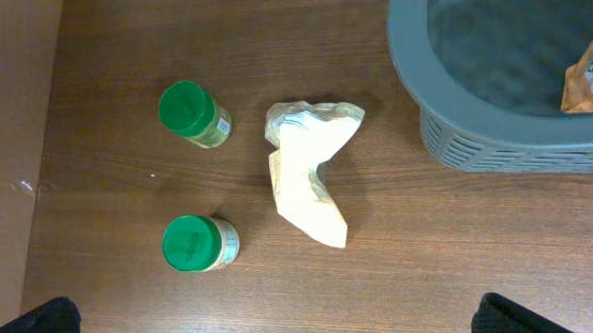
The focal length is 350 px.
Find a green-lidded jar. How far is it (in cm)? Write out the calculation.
Position in the image: (194, 116)
Edge pixels: (165, 92), (224, 141)
Apparent span = √((224 − 165)² + (141 − 92)²) = 77 px
Real span ≈ 9.6 cm
Depth = focal length × real span ÷ apparent span = 350 × 9.6 ÷ 77 = 43.6 cm
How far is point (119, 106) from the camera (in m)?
0.553
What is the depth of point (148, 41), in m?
0.560
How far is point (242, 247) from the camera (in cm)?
47.1
